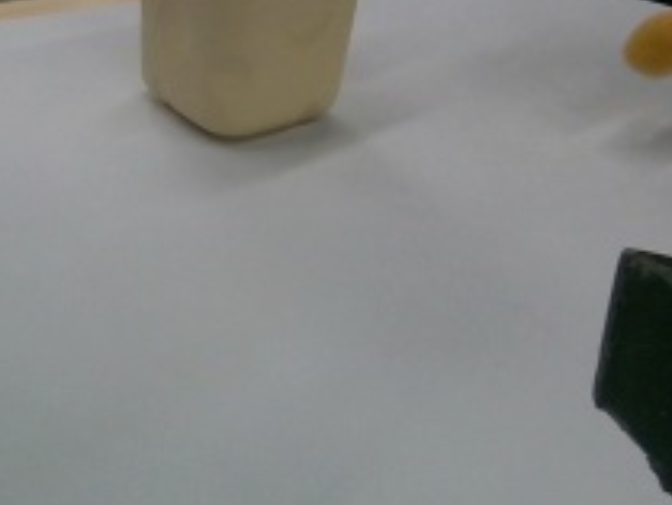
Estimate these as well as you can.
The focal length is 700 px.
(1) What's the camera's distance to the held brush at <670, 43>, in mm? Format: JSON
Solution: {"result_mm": 361}
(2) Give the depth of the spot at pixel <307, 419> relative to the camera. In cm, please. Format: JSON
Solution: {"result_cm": 19.9}
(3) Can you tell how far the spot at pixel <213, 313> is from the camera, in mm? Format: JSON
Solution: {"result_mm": 227}
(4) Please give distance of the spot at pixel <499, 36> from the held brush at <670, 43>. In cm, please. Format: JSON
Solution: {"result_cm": 16.5}
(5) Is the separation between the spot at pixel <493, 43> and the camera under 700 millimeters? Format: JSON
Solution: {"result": true}
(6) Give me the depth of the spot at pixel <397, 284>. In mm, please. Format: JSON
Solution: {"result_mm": 258}
